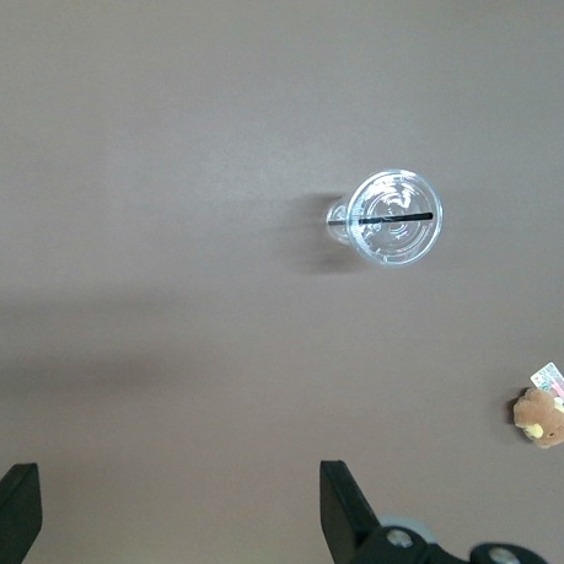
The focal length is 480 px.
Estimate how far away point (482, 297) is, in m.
0.63
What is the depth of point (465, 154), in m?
0.60
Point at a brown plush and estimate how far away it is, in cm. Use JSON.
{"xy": [541, 414], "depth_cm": 62.4}
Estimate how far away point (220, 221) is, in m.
0.60
